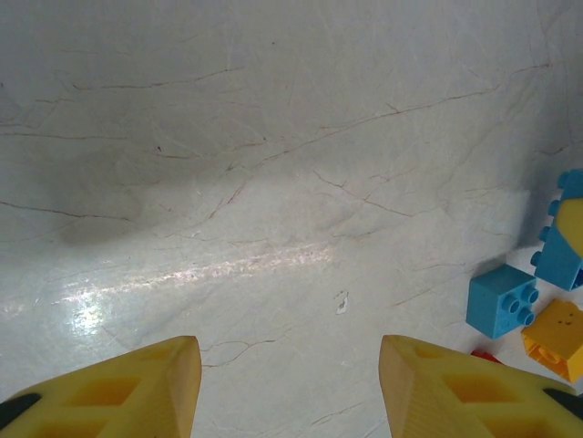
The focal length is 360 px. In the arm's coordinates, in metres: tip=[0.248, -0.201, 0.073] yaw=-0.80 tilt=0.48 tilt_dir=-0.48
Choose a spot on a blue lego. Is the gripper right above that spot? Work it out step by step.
Blue lego: at (503, 297)
Spot straight below the gripper: (225, 270)
Gap right in the picture ~ 0.150 m
Gap up in the picture ~ -0.040 m
Picture right, in the arm's axes = (cos(yaw), sin(yaw)) = (cos(-0.80), sin(-0.80)) = (0.697, -0.717)
Picture up, in the arm's axes = (-sin(yaw), cos(yaw)) = (0.717, 0.697)
Move = gap right * picture right + gap up * picture up = 0.150 * (0.697, -0.717) + (-0.040) * (0.717, 0.697) = (0.076, -0.135) m
Target = tip + move = (0.248, -0.201) + (0.076, -0.135) = (0.324, -0.336) m
Distance to move = sqrt(0.076**2 + (-0.135)**2) = 0.155 m
Lined up (within 0.02 m)? 0.155 >= 0.02, so no
